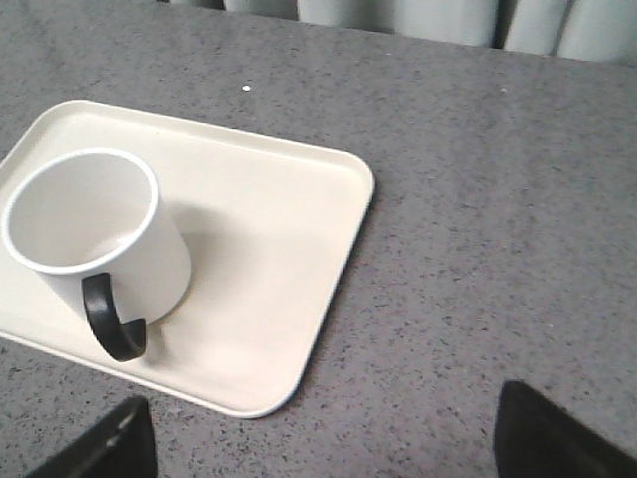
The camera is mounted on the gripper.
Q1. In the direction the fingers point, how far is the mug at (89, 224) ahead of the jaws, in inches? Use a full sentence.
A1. Projected onto the approach axis, the distance from the fingertips to the mug at (89, 224) comes to 11.9 inches.

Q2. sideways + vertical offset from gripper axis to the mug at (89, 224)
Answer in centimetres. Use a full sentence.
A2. To center the mug at (89, 224) on the tool axis, the gripper moves 16.8 centimetres to the left and 4.3 centimetres down.

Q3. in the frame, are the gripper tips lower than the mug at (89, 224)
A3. Yes.

